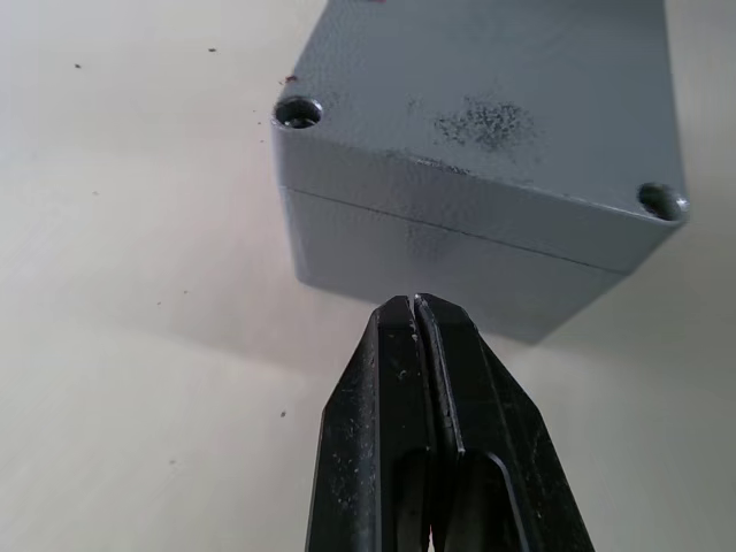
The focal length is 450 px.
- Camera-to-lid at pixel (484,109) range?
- 3.3 in.
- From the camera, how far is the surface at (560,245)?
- 3.4 in.
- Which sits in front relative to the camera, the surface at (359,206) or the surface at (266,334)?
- The surface at (359,206).
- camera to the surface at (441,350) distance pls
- 2.9 in.
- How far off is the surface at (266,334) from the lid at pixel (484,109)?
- 3.0 in.
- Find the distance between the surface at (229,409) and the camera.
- 4.3 in.
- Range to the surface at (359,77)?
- 3.4 in.
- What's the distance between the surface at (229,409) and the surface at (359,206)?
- 2.3 in.
